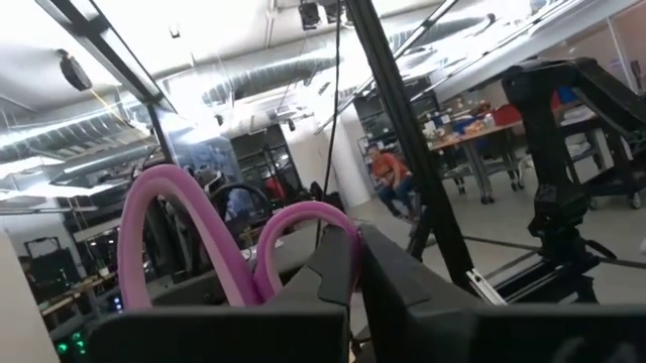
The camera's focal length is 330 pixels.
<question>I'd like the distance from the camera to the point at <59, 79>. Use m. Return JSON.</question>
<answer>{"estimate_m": 3.39}</answer>
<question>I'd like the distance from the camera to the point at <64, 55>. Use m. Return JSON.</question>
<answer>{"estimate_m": 3.15}</answer>
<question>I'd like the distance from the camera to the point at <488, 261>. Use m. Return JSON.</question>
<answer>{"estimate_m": 2.80}</answer>
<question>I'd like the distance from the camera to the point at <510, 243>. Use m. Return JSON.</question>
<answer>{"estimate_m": 2.97}</answer>
